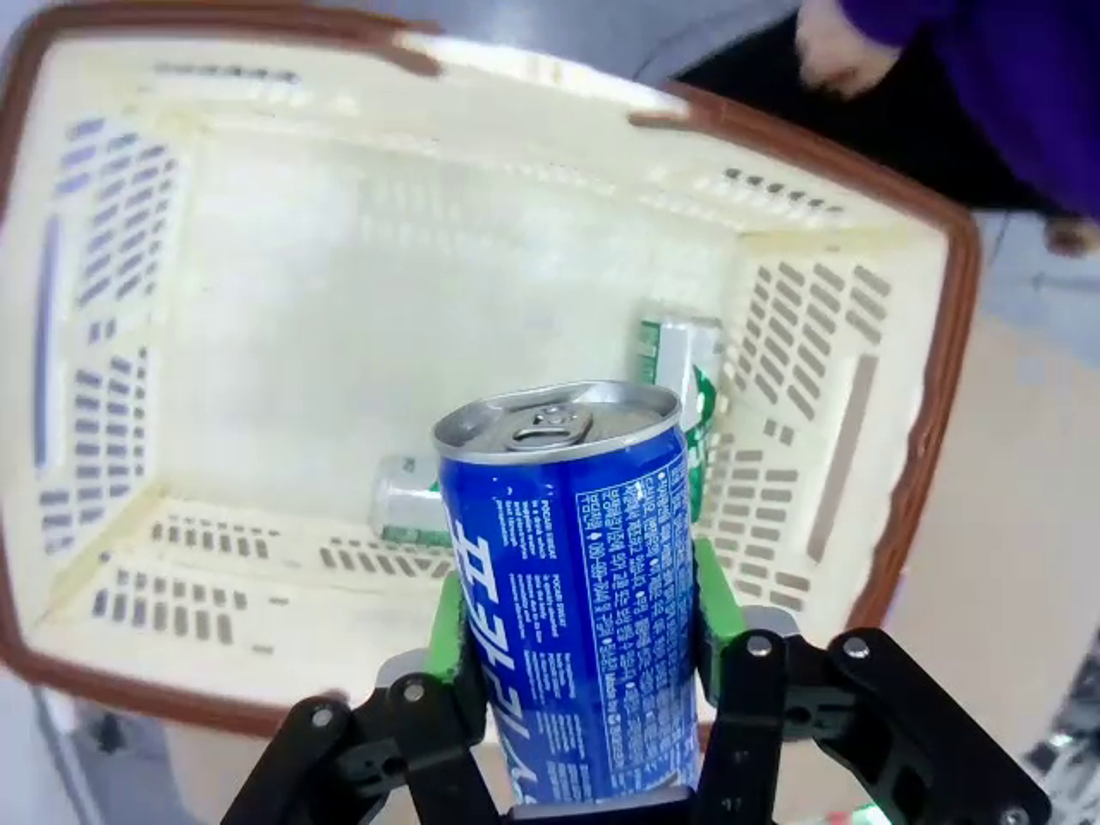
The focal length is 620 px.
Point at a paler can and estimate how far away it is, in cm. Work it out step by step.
Position in the image: (408, 502)
Opposite edges: (406, 455), (410, 543)
Size in the image = sqrt((410 - 406)^2 + (543 - 455)^2) = 88 px
Actual size: about 5.5 cm
Depth = focal length * actual size / size in the image = 620 * 5.5 / 88 = 38.8 cm
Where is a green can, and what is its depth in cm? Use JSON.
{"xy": [684, 370], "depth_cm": 36.7}
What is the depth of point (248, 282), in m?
0.344
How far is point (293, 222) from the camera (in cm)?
34.1
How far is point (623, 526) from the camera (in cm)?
10.4
